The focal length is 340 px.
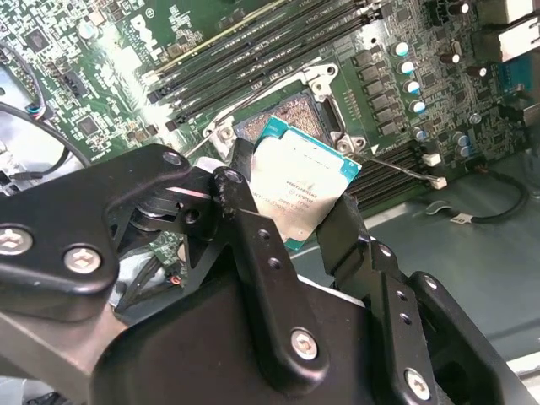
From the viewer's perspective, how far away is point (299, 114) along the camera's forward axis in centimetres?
23.4

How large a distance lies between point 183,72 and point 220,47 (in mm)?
29

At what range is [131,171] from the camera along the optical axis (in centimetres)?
9.2

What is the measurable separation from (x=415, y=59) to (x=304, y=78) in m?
0.076

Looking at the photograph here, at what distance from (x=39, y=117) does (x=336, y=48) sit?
7.86 inches

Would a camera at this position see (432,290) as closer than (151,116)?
Yes

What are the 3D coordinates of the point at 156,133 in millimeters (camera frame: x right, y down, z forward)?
(-81, -48, 241)

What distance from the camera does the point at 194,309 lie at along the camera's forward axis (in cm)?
6.8

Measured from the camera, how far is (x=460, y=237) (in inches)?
8.62

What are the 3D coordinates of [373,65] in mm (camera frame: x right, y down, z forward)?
(69, -89, 219)

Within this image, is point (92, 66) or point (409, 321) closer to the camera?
point (409, 321)

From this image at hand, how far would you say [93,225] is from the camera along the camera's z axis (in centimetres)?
7.0

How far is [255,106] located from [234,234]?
0.162 m

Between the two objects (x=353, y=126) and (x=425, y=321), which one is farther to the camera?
(x=353, y=126)

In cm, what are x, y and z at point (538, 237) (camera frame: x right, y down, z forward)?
(15.4, 2.1, 18.8)

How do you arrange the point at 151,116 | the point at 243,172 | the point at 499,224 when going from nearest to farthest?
1. the point at 243,172
2. the point at 499,224
3. the point at 151,116

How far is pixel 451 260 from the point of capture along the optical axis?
20.6 cm

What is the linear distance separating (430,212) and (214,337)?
0.227 meters

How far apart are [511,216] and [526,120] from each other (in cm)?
6.5

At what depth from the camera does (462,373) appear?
92 mm

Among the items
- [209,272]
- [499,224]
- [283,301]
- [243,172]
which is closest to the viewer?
[283,301]

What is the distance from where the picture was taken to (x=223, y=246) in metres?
0.093

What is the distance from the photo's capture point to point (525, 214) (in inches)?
8.06
